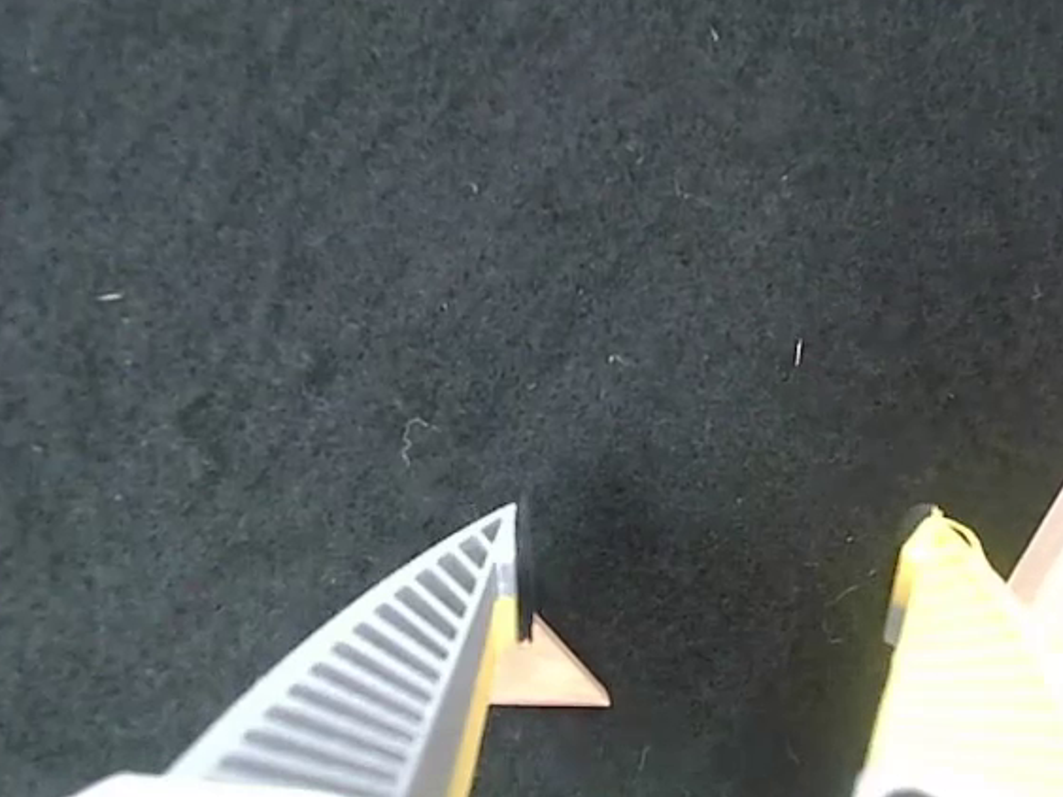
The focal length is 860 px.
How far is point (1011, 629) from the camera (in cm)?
10.8
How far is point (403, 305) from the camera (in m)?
0.141
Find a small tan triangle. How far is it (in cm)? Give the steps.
Pixel: (546, 677)
Edge pixels: (550, 627), (550, 707)
Apparent size = 707 - 627 = 80 px
True size ~ 1.4 cm
Distance from the camera = focal length * true size / apparent size = 860 * 1.4 / 80 = 15.1 cm
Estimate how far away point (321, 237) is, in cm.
13.9
